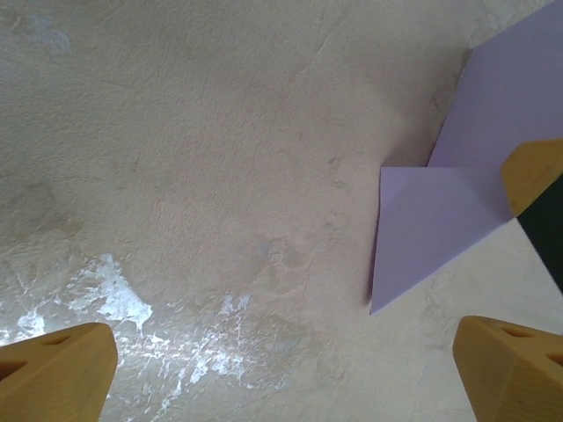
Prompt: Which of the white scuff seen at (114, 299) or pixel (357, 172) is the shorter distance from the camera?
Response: white scuff seen at (114, 299)

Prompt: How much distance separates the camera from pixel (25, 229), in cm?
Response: 11.9

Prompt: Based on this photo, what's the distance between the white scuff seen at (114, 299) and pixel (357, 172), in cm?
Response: 14.0

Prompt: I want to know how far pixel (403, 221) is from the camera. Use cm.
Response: 20.2

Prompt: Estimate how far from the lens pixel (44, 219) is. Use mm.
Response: 121

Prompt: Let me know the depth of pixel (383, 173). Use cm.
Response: 21.1

